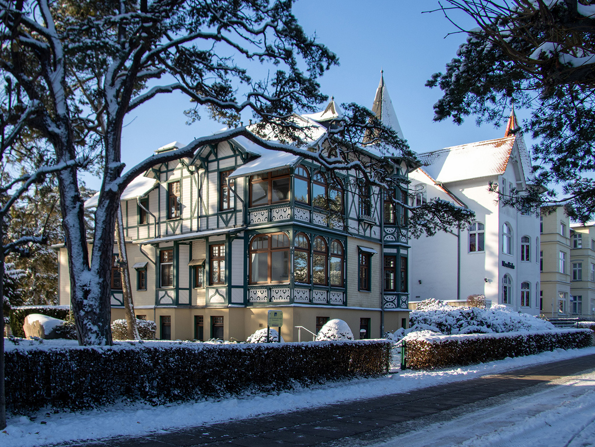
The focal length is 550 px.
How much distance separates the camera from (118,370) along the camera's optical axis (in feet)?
33.1

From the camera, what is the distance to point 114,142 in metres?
13.8

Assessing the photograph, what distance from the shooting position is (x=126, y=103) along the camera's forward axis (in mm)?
13880

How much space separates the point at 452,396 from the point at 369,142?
24.3 feet

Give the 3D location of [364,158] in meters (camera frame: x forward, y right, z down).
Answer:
(29.23, 3.53, -3.44)

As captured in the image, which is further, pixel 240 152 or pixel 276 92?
pixel 240 152

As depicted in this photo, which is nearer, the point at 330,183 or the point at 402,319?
the point at 330,183

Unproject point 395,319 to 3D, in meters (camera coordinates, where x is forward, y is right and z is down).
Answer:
(29.04, 5.14, 5.08)

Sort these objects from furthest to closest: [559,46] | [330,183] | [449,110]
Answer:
1. [330,183]
2. [449,110]
3. [559,46]

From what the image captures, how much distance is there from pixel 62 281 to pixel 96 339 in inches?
931

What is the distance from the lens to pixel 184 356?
36.3 ft

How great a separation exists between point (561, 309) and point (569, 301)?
3197mm

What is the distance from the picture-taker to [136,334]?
2209 centimetres

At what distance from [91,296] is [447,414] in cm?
807

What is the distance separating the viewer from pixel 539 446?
7.42m

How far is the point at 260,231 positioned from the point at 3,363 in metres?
16.6

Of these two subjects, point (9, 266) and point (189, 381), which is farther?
point (9, 266)

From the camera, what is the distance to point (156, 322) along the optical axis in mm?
27901

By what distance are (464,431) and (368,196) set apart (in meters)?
11.1

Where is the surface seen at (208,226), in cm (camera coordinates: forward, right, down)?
(2607, -425, 16)

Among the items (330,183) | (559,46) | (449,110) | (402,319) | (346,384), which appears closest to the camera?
(559,46)

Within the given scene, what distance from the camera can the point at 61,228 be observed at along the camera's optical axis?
33577 mm

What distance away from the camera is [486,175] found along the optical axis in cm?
3926
